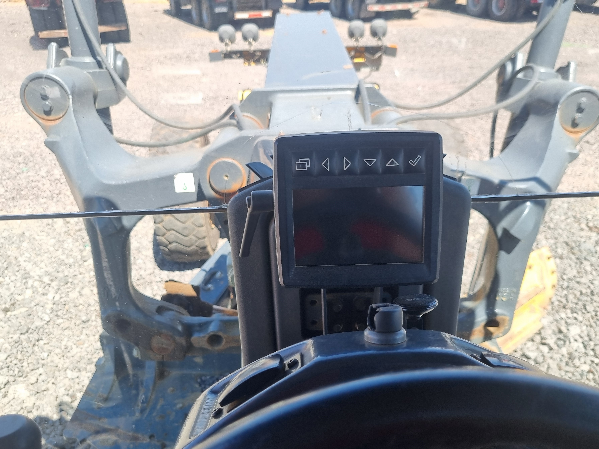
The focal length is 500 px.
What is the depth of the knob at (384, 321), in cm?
50.5
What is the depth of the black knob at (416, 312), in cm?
52.2
